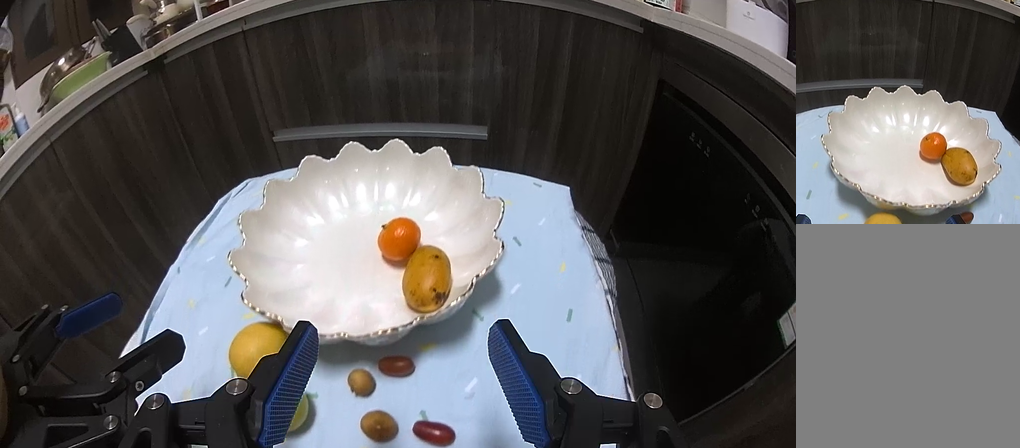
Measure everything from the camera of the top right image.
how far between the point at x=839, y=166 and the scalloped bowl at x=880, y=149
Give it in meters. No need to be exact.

0.11 m.

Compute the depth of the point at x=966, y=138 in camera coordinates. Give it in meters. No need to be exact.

0.38 m.

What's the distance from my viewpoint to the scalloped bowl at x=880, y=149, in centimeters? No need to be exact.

36 cm.

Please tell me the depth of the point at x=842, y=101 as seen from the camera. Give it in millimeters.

762 mm.

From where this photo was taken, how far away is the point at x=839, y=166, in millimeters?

261 mm.

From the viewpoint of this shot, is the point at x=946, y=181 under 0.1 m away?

No.

